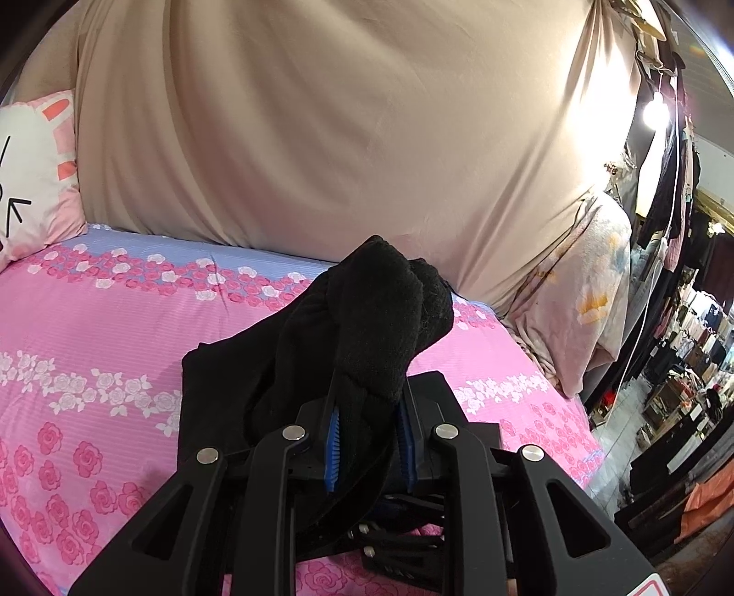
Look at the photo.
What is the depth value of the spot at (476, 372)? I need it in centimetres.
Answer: 54.9 centimetres
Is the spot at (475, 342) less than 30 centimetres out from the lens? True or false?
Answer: false
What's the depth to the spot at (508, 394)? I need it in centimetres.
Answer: 52.1 centimetres
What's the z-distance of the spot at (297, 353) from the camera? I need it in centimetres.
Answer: 14.6 centimetres
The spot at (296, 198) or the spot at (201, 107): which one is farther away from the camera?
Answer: the spot at (296, 198)
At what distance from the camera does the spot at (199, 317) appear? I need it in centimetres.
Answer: 37.4 centimetres
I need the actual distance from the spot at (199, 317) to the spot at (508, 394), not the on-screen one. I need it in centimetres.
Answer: 58.7 centimetres
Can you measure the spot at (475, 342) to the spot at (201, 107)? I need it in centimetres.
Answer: 76.9 centimetres
